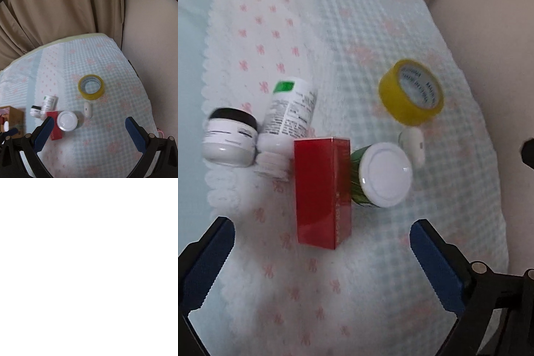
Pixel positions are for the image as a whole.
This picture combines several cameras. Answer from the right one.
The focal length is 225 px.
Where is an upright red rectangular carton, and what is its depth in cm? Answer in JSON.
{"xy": [323, 190], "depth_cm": 18.5}
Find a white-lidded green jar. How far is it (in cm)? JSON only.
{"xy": [383, 174], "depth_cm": 22.2}
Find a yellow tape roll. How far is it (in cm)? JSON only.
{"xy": [412, 92], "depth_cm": 29.8}
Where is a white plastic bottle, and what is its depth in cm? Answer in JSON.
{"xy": [288, 117], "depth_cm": 22.4}
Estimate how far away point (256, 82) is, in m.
0.248
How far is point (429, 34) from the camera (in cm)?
38.4
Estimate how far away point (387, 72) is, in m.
0.290
